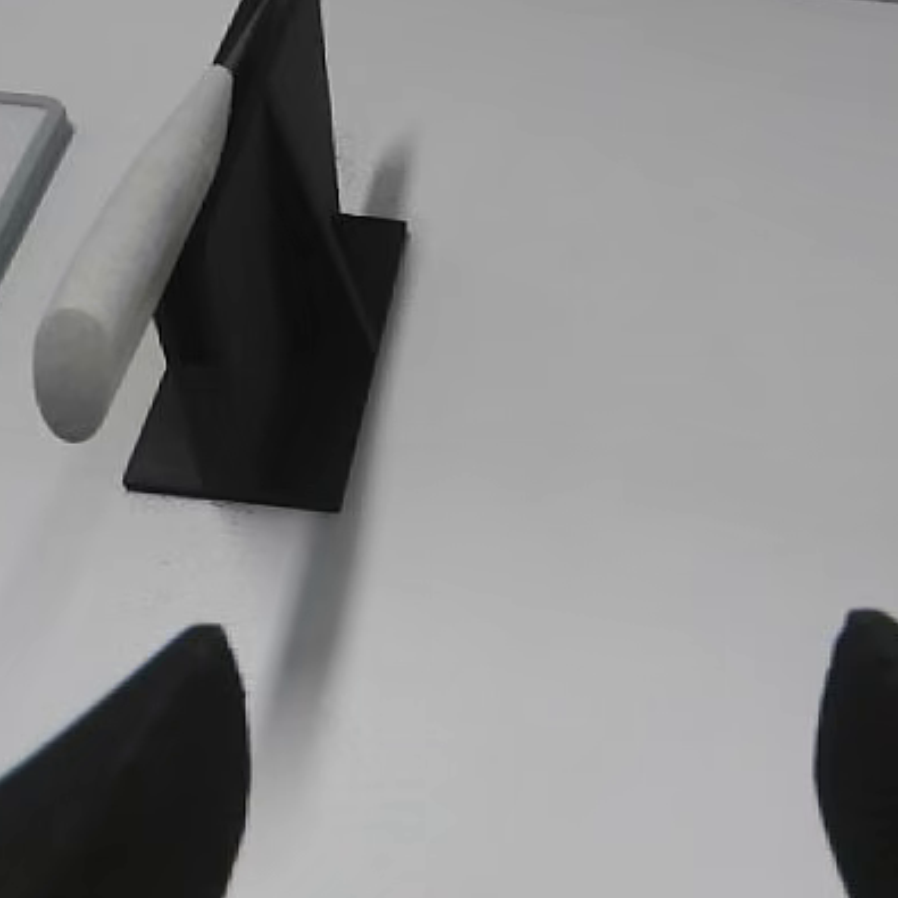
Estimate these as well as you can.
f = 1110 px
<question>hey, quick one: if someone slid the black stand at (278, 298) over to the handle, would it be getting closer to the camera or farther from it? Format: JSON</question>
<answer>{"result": "closer"}</answer>
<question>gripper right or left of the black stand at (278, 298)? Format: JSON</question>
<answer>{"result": "right"}</answer>
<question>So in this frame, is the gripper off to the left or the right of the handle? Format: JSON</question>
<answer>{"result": "right"}</answer>
